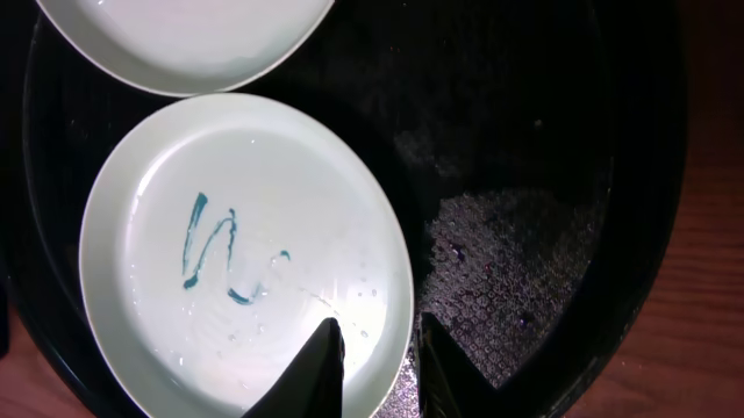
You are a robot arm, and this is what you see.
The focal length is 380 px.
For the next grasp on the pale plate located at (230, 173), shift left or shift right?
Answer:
left
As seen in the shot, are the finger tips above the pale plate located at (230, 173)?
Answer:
no
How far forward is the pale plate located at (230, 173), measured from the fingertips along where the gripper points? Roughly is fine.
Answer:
about 11 centimeters
